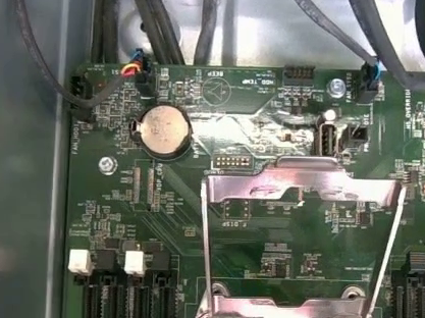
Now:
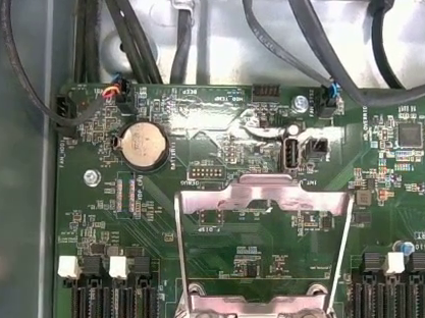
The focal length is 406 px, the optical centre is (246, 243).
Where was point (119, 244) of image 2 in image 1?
[136, 238]
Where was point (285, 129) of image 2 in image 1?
[321, 115]
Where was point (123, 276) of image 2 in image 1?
[140, 273]
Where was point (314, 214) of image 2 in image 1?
[350, 209]
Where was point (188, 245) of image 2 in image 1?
[212, 239]
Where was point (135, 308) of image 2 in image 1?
[151, 309]
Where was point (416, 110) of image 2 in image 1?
out of view
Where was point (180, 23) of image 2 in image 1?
[206, 2]
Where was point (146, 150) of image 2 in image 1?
[167, 135]
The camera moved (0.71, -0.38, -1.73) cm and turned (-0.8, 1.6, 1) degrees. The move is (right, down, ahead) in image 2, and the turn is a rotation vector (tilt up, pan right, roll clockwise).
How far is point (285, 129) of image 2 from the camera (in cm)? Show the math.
In image 1: (321, 115)
Lens distortion: small
Corrected for the turn = (321, 115) rotated by (0.8, -1.6, -1) degrees = (307, 108)
Parallax in x = 307 - 285 = 22 px
Pixels from centre = 307 - 246 = 61 px
Depth = (focal length * move right - pixels from centre * move ahead) / parallax = (406 * 0.71 - 61 * (-1.73)) / 22 = (288.26 - (-105.53)) / 22 = 393.79 / 22 = 17.9 cm
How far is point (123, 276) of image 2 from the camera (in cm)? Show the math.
In image 1: (140, 273)
Lens distortion: small
Corrected for the turn = (140, 273) rotated by (0.8, -1.6, -1) degrees = (128, 269)
Parallax in y = 269 - 276 = -7 px, too small to triangulate
Estimated depth: about 16.5 cm
